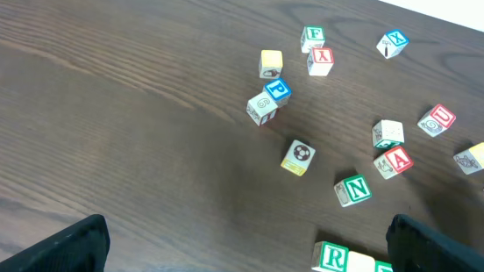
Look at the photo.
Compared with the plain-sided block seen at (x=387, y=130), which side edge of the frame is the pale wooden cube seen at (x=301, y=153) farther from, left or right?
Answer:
right
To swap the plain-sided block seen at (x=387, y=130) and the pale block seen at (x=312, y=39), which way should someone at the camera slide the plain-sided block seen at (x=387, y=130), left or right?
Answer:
left
